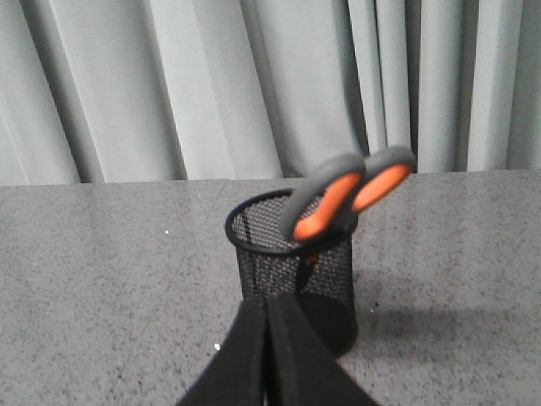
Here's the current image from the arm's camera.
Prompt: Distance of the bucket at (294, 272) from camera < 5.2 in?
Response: No.

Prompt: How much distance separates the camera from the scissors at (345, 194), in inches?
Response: Close to 10.0 in.

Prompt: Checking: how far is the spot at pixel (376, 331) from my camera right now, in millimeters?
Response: 360 mm.

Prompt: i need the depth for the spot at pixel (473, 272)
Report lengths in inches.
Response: Looks like 16.2 in.

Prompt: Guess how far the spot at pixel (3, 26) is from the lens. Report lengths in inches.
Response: About 23.8 in.

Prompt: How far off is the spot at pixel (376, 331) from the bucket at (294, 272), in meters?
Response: That's roughly 0.100 m.

